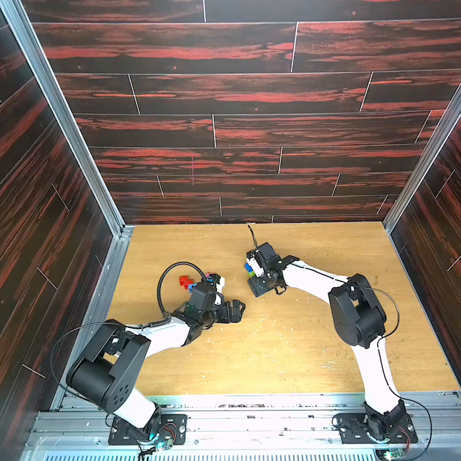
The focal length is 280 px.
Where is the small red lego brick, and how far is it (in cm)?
(183, 279), 104.5 cm
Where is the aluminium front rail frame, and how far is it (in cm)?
(221, 427), 76.5 cm
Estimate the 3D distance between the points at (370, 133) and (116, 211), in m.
1.007
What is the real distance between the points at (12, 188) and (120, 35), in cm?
47.0
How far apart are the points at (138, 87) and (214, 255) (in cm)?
61.5
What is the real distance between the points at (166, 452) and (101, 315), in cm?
50.5
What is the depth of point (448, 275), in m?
0.895
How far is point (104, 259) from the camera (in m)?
1.175
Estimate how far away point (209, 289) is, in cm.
74.2
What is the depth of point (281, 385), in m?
0.830
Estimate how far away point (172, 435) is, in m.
0.737
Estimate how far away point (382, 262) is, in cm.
111.8
